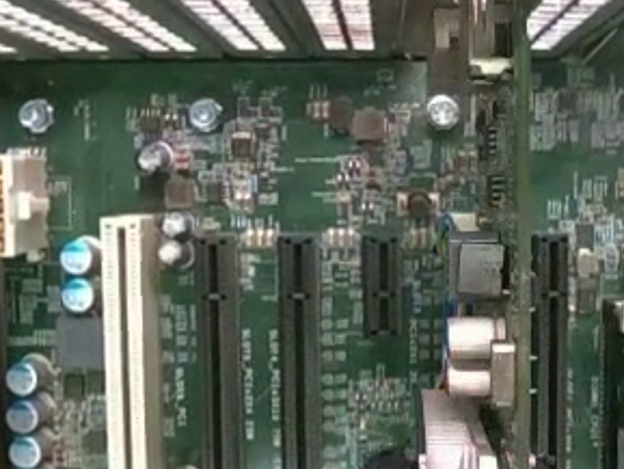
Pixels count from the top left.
Input: How far into the scene is pixel 275,264, counting from the camera? A rough figure will do. Reply in plain English.
Output: 21 centimetres or so.
Input: Verify: the motherboard @ 260,173 has smaller depth from the camera than pixel 404,5.
Output: No
Input: What is the depth value of pixel 216,433? A rough figure will do. Reply in plain English.
Output: Roughly 22 centimetres from the viewpoint.
Input: Say the depth of pixel 555,81. A rough figure will do. Reply in plain English.
Output: Its depth is about 21 centimetres.
